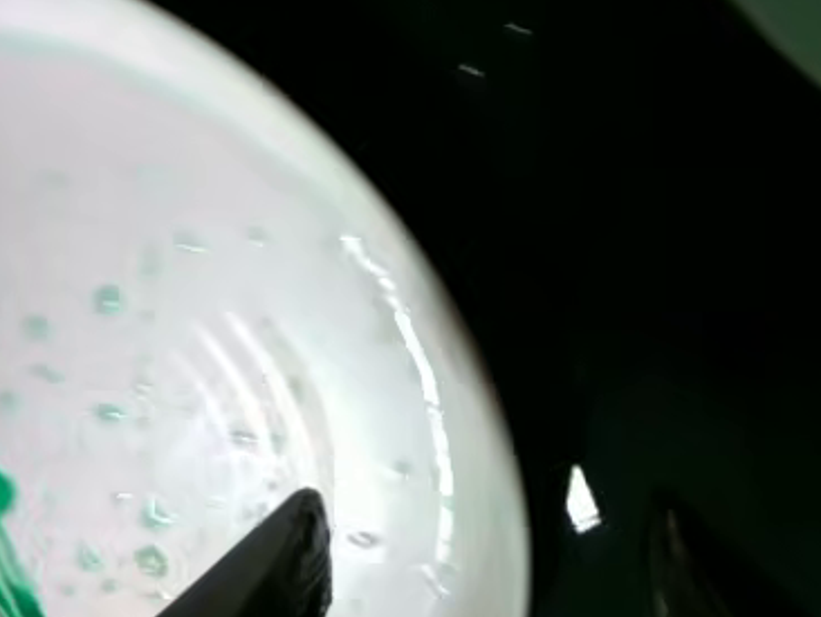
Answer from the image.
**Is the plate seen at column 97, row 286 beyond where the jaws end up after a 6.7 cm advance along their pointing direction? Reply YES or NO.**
NO.

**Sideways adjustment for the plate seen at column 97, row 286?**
6.4 cm to the left.

